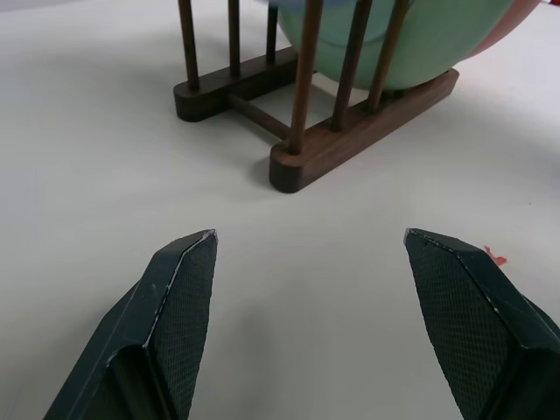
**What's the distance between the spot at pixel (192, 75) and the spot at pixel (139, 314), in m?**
0.211 meters

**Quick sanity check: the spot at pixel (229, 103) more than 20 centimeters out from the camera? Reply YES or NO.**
YES

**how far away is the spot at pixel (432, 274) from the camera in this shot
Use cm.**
8.8 centimeters

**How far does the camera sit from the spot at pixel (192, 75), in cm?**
23.7 centimeters

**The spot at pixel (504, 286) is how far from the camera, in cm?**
6.8 centimeters

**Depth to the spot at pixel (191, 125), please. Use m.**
0.247 meters

